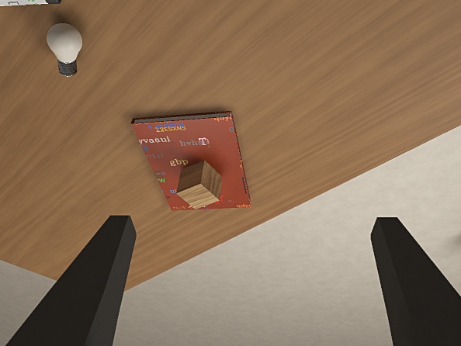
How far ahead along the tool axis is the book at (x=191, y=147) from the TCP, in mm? Projected onto the approach axis, the distance from the fingertips to the book at (x=191, y=147) comes to 260 mm.
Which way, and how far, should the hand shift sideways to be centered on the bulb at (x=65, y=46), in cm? The sideways correction needed to align the end effector with the bulb at (x=65, y=46) is 17.1 cm to the left.
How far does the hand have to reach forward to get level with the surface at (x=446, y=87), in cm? Depth-wise, along the approach, the surface at (x=446, y=87) lies in front of the fingers by 25.9 cm.
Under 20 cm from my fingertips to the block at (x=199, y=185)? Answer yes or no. no
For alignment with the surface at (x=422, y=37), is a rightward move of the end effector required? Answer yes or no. yes
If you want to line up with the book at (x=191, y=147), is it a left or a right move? Relative to the gripper, the book at (x=191, y=147) is on the left.
